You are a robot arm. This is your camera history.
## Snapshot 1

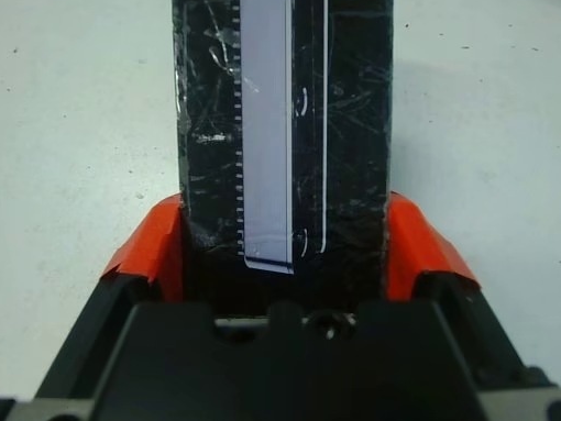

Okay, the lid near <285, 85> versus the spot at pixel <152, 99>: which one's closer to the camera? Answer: Comparing how far the lid near <285, 85> and the spot at pixel <152, 99> are from the camera, the nearer is the lid near <285, 85>.
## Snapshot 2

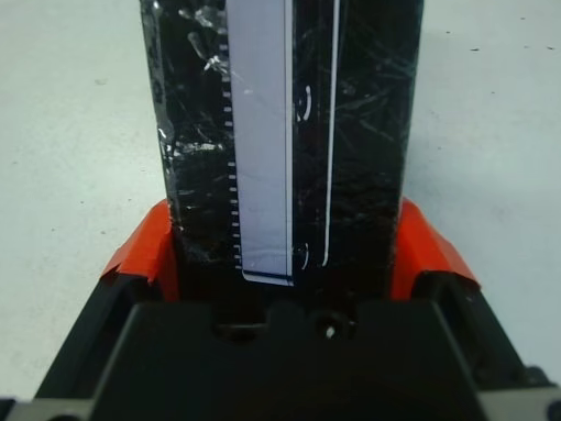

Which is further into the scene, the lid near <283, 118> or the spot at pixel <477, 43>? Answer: Measured from the camera, the farther of the lid near <283, 118> and the spot at pixel <477, 43> is the spot at pixel <477, 43>.
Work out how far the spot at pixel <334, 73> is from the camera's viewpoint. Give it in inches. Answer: The spot at pixel <334, 73> is at a depth of 3.1 in.
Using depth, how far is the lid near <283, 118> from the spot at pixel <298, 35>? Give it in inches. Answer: Going straight from the lid near <283, 118> to the spot at pixel <298, 35> covers 0.7 in.
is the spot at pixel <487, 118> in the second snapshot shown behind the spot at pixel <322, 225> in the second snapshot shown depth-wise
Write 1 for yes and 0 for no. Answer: 1
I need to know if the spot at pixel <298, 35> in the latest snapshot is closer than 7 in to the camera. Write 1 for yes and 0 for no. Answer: 1
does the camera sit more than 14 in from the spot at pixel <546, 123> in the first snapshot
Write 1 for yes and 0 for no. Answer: 0
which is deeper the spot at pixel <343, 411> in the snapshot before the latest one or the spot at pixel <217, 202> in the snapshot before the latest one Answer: Of the spot at pixel <343, 411> in the snapshot before the latest one and the spot at pixel <217, 202> in the snapshot before the latest one, the one with the larger depth is the spot at pixel <217, 202> in the snapshot before the latest one.
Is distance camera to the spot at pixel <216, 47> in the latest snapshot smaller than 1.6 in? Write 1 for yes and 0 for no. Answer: 0
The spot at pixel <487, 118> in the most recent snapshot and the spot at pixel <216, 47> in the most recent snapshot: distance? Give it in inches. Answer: The spot at pixel <487, 118> in the most recent snapshot and the spot at pixel <216, 47> in the most recent snapshot are 5.1 in apart.
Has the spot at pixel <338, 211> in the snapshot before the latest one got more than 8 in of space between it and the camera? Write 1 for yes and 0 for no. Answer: 0
